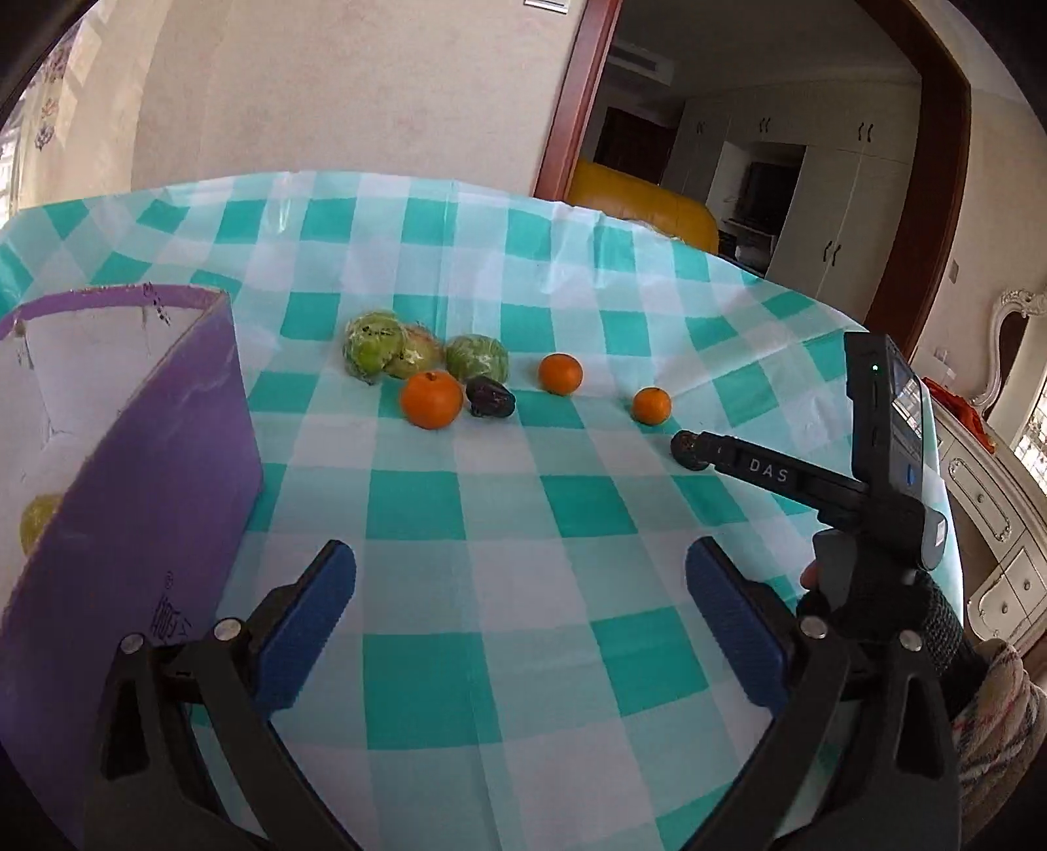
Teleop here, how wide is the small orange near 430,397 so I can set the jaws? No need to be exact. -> The span of the small orange near 430,397 from edge to edge is 47 mm.
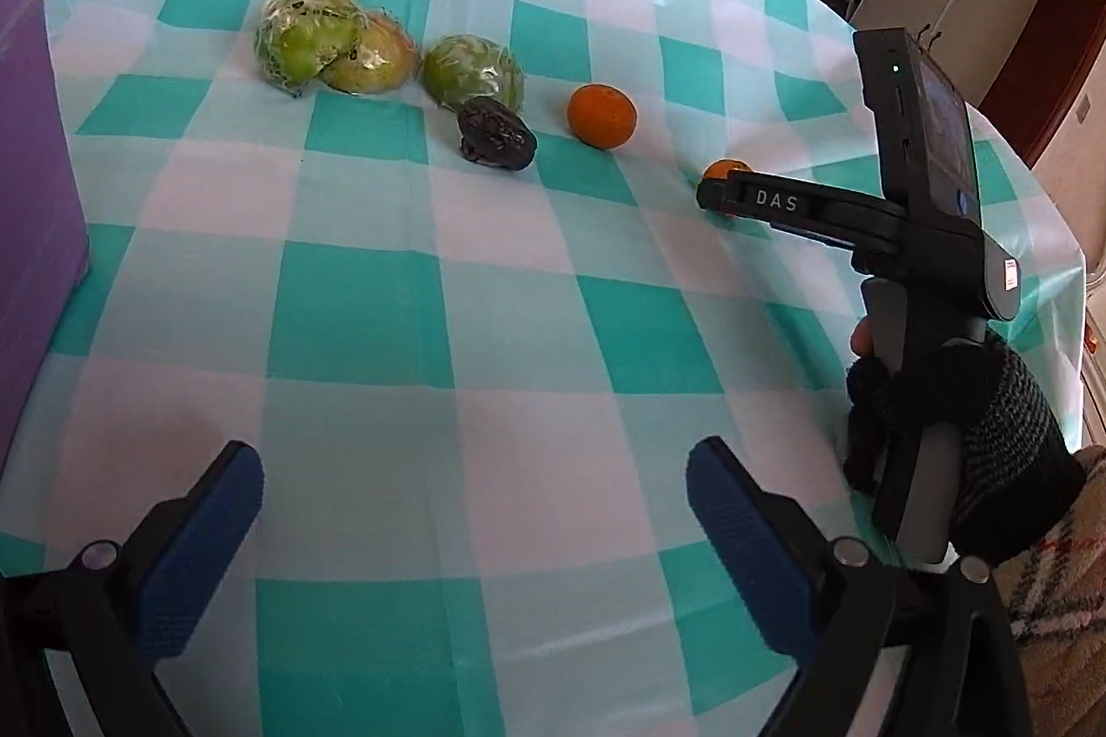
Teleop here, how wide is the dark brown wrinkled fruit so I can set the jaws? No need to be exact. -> The span of the dark brown wrinkled fruit from edge to edge is 37 mm.
